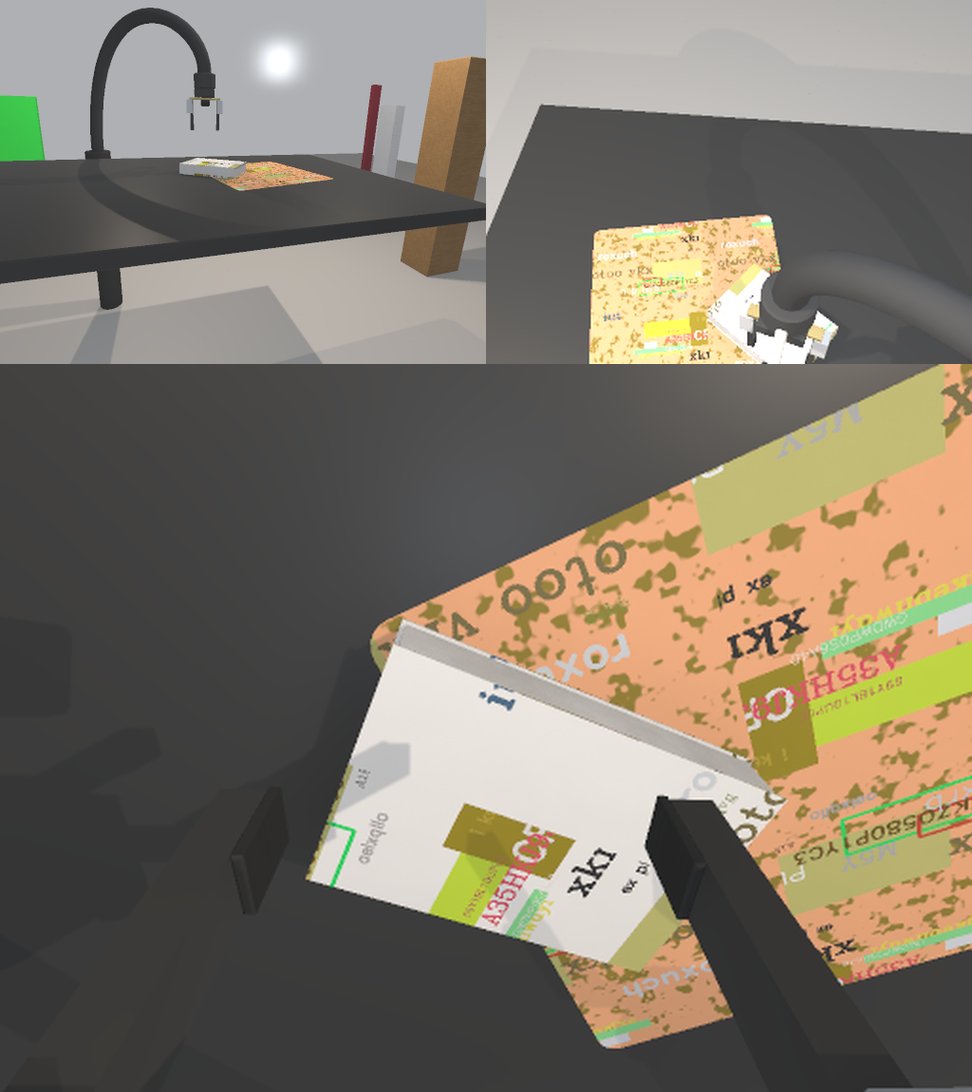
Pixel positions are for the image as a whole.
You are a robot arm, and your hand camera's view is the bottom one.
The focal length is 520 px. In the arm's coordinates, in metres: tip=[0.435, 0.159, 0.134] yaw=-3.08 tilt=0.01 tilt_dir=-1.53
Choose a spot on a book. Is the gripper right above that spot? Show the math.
Book: pixel (518, 803)
Going straight down, the gripper lands at: (468, 627)
Offset right in the picture: about 0.023 m
Offset up in the picture: about -0.064 m
Picture right, in the arm's axes = (cos(yaw), sin(yaw)) = (cos(-3.08), sin(-3.08)) = (-0.998, -0.062)
Picture up, in the arm's axes = (-sin(yaw), cos(yaw)) = (0.062, -0.998)
Move = offset right * picture right + offset up * picture up = 0.023 * (-0.998, -0.062) + (-0.064) * (0.062, -0.998) = (-0.027, 0.062) m
Goal = tip + move = (0.435, 0.159) + (-0.027, 0.062) = (0.408, 0.221) m
Distance to move = sqrt((-0.027)^2 + 0.062^2) = 0.068 m
Lined up (within 0.02 m)? 0.068 >= 0.02, so no
